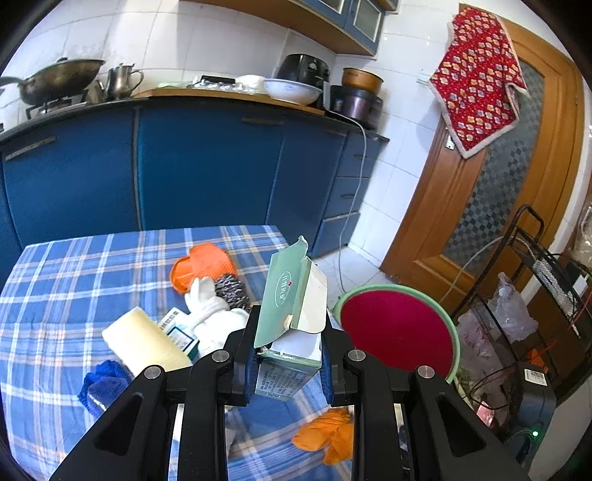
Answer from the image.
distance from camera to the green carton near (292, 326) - 79 mm
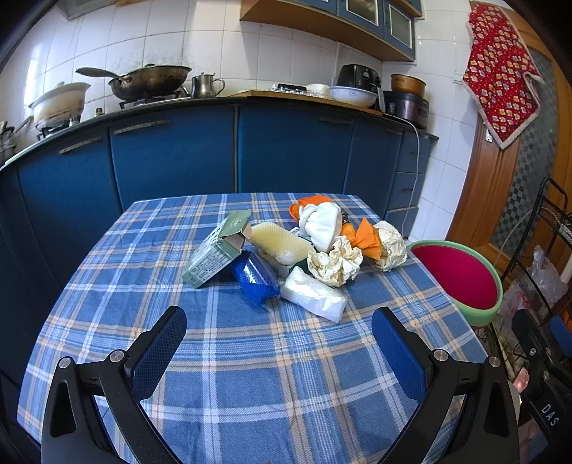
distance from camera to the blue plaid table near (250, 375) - 164 mm
